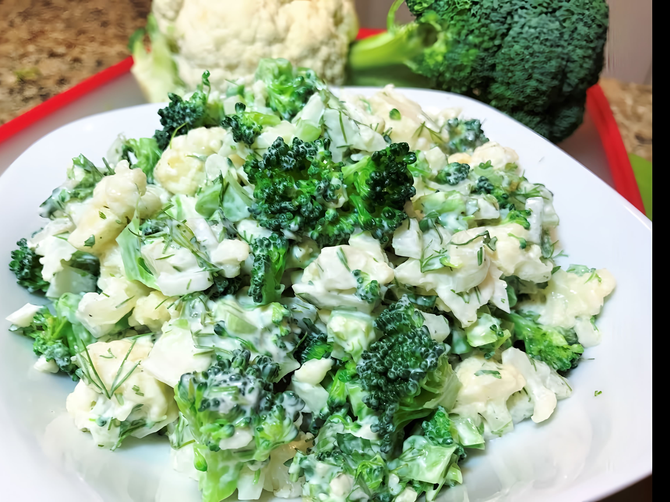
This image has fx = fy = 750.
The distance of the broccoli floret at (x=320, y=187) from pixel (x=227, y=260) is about 36 mm.
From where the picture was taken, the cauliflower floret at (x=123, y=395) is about 219 mm away.
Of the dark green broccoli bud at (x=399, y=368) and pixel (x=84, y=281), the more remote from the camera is pixel (x=84, y=281).
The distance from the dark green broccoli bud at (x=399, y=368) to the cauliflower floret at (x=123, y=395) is 81 mm.
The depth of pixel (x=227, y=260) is 227 mm.
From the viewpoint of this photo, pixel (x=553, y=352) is 241 mm away.
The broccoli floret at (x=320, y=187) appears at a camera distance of 229 mm.
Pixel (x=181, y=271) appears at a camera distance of 228 mm.
